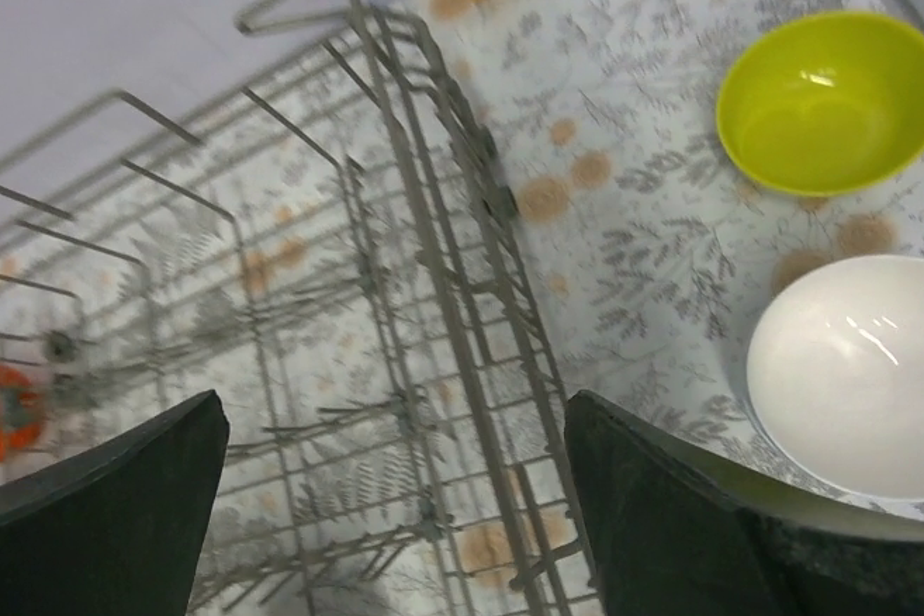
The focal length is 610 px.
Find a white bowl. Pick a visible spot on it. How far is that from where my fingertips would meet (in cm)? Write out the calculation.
Where the fingertips would meet: at (393, 402), depth ≈ 14.9 cm
White bowl: at (869, 341), depth ≈ 35.5 cm
Ahead = object depth - fingertip depth = 35.5 - 14.9 = 20.6 cm
Right of the fingertips ≈ 28.0 cm
Down from the fingertips ≈ -1.0 cm
Distance = √(ahead² + right² + down²) = √(20.6² + 28.0² + (-1.0)²) = 34.8 cm
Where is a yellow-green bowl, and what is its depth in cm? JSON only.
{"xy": [836, 87], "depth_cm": 38.3}
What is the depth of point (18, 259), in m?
0.694
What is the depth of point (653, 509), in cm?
9.7
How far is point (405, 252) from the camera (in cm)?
49.9
